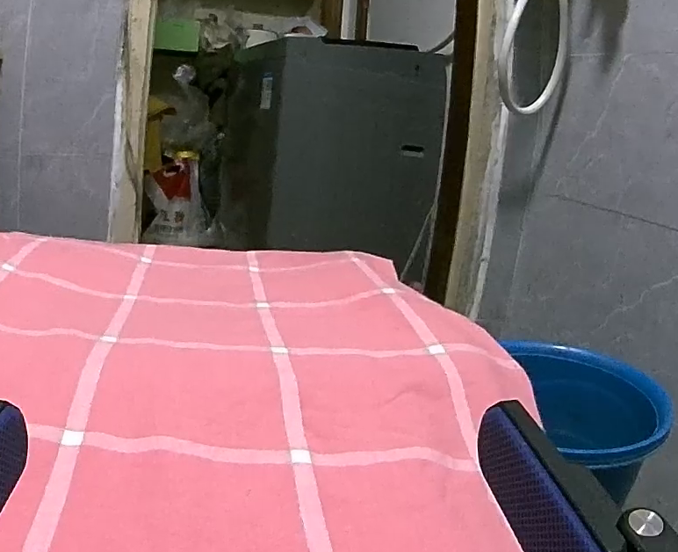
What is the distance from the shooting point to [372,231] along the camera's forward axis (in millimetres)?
1458

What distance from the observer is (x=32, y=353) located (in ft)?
0.881

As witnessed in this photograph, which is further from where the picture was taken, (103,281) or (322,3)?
(322,3)

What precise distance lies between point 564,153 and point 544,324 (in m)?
0.356

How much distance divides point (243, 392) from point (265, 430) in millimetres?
33

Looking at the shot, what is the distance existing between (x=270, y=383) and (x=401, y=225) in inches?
48.62

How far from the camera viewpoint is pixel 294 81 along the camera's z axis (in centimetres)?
124.9

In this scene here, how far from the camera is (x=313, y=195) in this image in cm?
135.7

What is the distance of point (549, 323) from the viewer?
108.3 cm

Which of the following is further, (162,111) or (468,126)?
(162,111)

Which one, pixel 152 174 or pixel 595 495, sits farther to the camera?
pixel 152 174

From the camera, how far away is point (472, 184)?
44.41 inches

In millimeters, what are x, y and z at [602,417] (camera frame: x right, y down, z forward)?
(323, 170, 582)

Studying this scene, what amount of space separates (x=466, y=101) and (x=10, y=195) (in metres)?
0.928

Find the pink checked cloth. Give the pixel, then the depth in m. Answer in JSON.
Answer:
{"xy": [156, 449], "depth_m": 0.224}

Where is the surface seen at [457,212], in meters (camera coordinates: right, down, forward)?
(0.262, -0.137, 1.165)

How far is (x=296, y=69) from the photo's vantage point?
1.242 meters

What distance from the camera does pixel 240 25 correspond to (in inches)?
78.98
